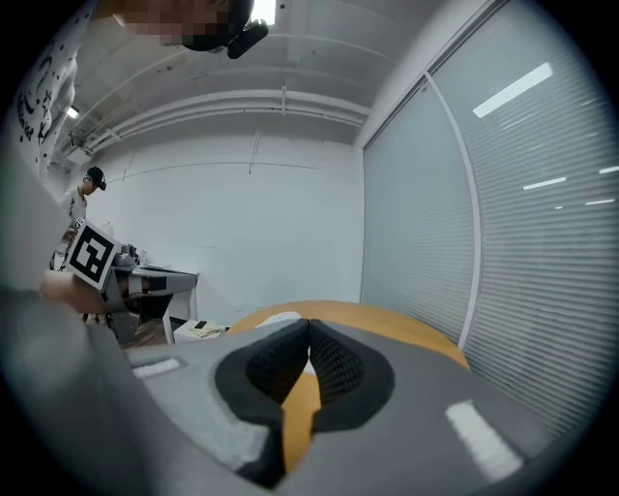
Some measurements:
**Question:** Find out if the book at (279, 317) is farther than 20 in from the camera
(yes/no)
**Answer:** yes

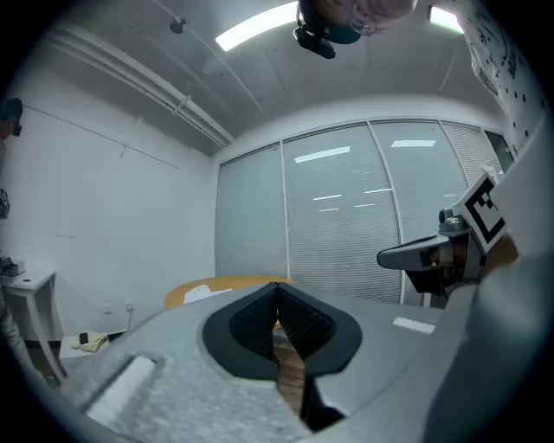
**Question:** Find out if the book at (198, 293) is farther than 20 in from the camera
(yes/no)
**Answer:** yes

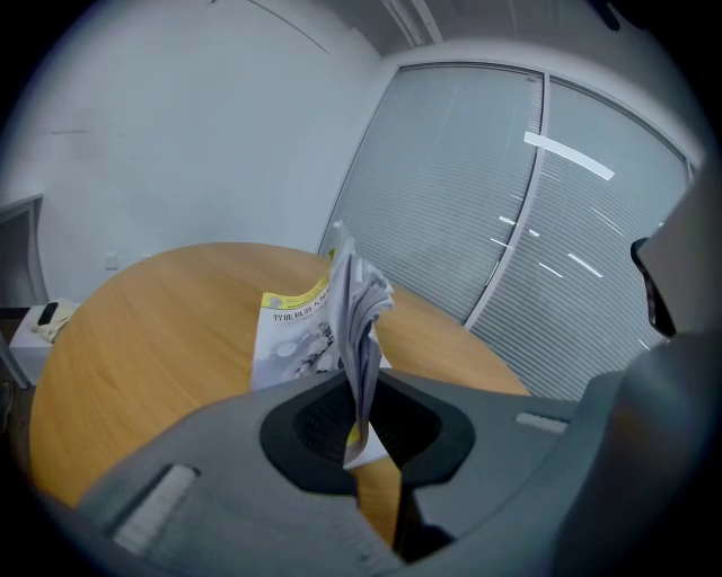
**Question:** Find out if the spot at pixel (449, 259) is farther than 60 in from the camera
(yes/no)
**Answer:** no

